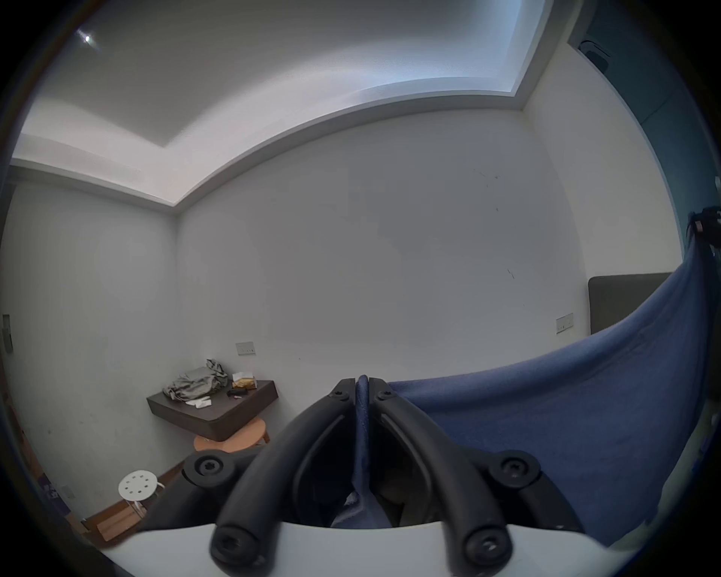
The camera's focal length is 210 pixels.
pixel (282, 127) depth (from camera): 122 cm
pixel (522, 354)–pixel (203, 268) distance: 239 cm
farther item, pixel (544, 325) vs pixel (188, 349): pixel (188, 349)
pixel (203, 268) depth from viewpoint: 145 cm
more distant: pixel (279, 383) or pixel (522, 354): pixel (279, 383)
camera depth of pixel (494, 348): 106 cm
